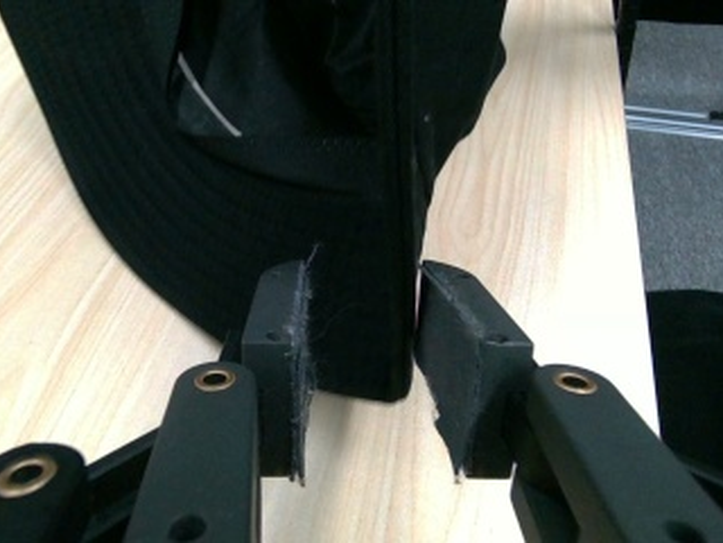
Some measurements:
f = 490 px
Locate the hat with one point.
=> [362, 329]
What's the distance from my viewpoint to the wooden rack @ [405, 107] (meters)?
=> can't see any wooden rack
